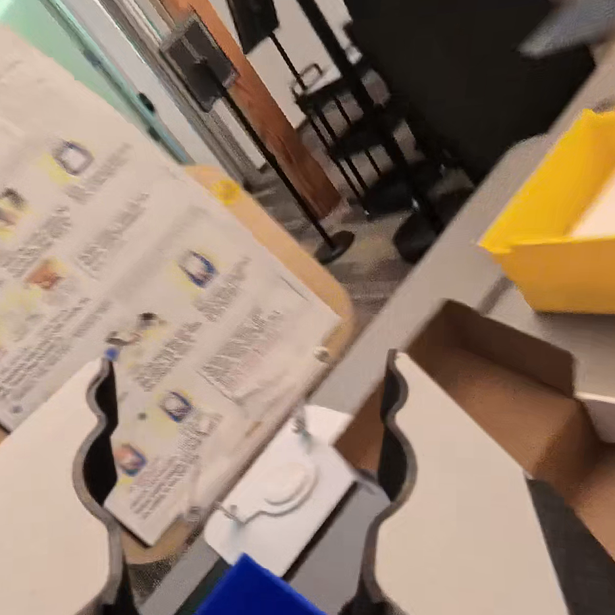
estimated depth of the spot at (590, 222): 59 centimeters.
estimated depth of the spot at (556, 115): 120 centimeters.
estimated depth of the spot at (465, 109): 109 centimeters.
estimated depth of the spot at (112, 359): 45 centimeters.
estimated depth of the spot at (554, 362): 41 centimeters.
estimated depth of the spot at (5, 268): 45 centimeters.
